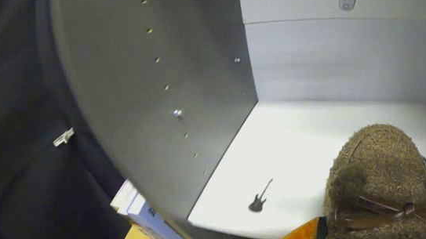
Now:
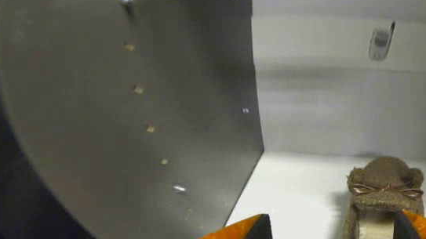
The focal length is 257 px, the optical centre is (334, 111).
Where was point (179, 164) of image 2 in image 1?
[180, 93]
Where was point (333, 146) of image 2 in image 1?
[317, 91]
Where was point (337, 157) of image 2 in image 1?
[322, 101]
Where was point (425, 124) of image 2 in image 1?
[399, 67]
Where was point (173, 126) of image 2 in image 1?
[177, 63]
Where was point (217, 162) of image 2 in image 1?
[214, 100]
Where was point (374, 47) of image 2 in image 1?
out of view
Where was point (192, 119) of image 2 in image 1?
[192, 60]
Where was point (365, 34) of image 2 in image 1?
out of view
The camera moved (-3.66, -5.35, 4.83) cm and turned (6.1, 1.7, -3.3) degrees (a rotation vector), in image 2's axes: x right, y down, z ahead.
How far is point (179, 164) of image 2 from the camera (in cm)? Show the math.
In image 1: (180, 93)
Lens distortion: too large to triangulate
Estimated depth ≈ 17.4 cm
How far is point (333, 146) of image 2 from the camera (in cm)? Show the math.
In image 1: (317, 91)
Lens distortion: too large to triangulate
Estimated depth ≈ 38.1 cm
